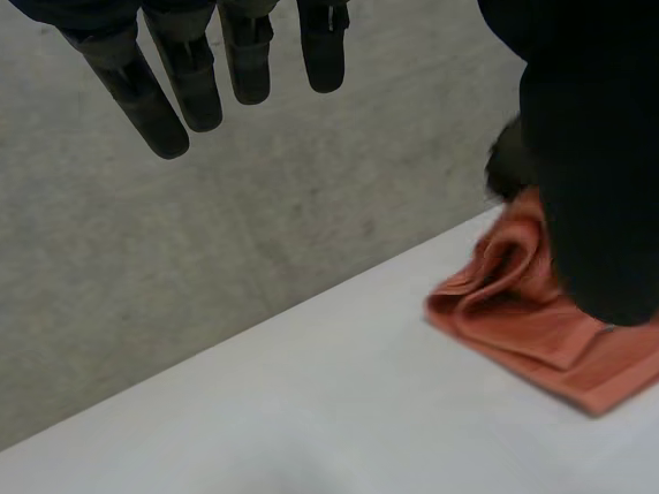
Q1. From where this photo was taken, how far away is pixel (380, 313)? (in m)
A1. About 0.637 meters

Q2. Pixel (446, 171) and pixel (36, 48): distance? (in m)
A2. About 0.675 meters

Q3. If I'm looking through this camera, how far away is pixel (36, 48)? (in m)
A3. About 0.587 meters

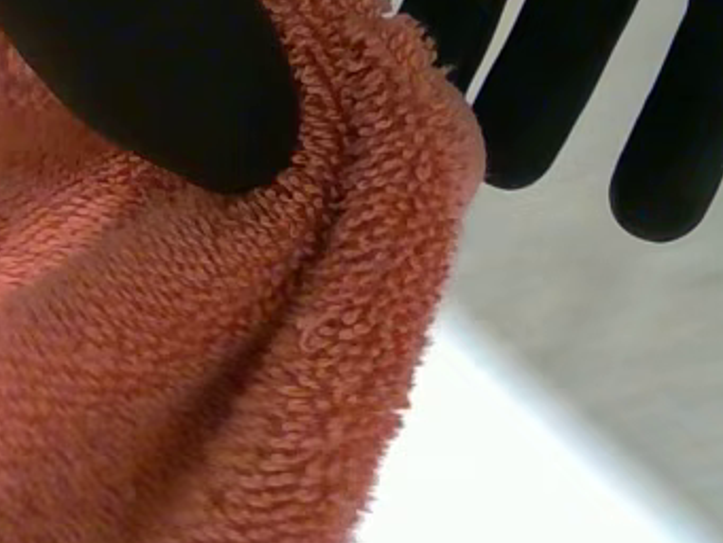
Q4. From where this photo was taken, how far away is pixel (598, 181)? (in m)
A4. About 0.573 meters

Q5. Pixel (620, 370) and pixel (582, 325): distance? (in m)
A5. About 0.040 meters

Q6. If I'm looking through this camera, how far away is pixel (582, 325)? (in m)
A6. About 0.589 meters

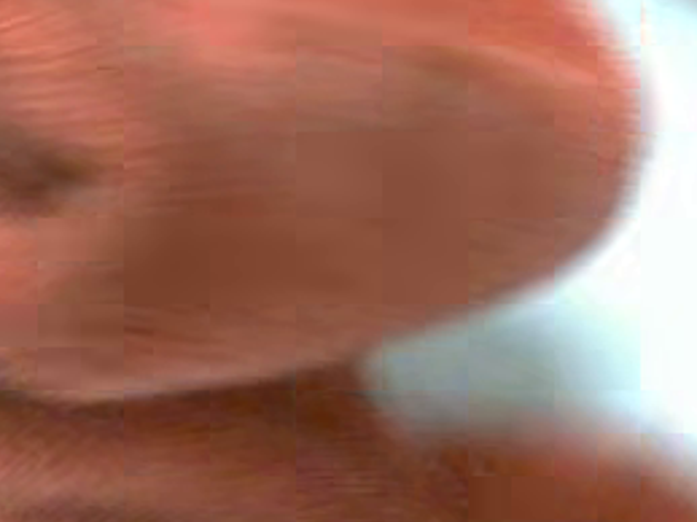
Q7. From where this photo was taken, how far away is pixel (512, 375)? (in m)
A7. About 0.402 meters

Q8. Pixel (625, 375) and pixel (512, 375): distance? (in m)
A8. About 0.045 meters

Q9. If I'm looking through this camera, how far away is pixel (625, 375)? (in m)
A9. About 0.411 meters

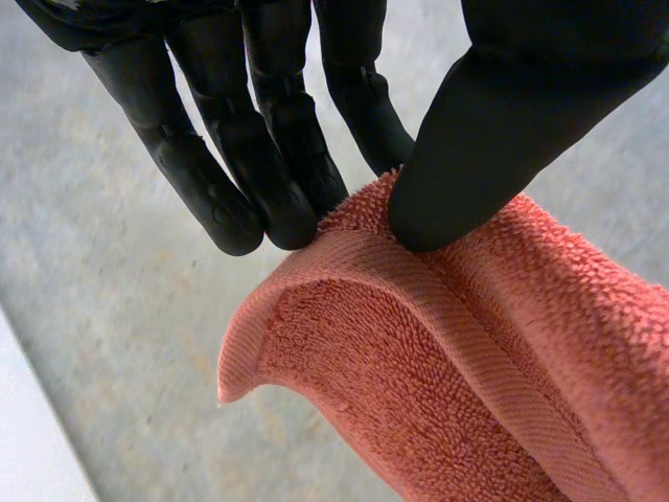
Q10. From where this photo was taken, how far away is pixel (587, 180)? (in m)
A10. About 0.838 meters

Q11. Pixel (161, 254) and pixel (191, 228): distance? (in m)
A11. About 0.065 meters

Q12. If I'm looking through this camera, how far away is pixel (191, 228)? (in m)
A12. About 0.688 meters

